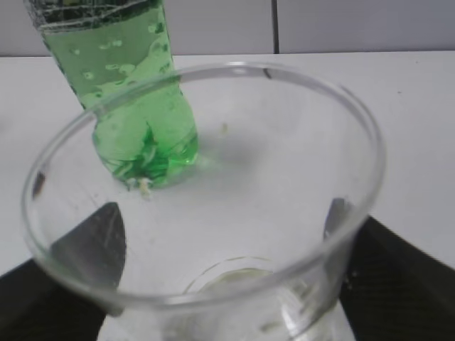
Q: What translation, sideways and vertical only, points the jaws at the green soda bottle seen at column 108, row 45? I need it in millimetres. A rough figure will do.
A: 48 mm to the left / 55 mm up
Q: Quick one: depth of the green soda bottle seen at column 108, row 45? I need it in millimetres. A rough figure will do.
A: approximately 148 mm
